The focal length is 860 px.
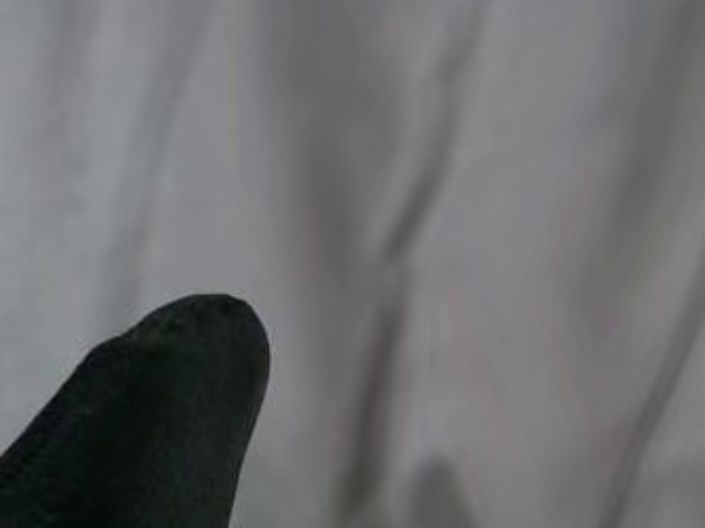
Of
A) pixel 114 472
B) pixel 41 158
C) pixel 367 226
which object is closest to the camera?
pixel 114 472

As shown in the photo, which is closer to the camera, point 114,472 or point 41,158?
point 114,472

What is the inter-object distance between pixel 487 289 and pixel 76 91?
118 millimetres

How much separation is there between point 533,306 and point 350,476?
6.1cm

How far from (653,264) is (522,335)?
34 millimetres

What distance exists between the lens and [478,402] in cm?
19.6

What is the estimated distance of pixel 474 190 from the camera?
20.6cm

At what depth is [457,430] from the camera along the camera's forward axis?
197 mm

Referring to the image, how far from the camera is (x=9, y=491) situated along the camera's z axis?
2.57 inches

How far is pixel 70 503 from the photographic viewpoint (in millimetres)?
64

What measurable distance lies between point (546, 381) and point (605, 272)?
2.8 centimetres

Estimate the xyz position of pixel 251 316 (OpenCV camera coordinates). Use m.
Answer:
(-0.012, 0.007, 0.107)

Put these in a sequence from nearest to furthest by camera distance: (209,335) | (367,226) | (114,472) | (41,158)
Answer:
1. (114,472)
2. (209,335)
3. (367,226)
4. (41,158)

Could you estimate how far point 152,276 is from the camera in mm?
205

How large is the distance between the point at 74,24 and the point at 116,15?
0.71 inches

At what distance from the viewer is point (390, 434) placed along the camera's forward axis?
205mm

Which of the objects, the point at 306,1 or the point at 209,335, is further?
the point at 306,1

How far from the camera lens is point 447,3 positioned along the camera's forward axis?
0.191 m

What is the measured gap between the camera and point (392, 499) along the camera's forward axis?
0.202m

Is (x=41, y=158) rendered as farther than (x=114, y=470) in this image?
Yes

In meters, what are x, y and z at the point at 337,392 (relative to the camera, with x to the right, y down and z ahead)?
(-0.003, 0.031, 0.206)

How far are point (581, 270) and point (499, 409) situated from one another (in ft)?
0.122

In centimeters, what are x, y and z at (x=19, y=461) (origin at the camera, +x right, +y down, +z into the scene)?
(-2.5, 1.5, 6.8)
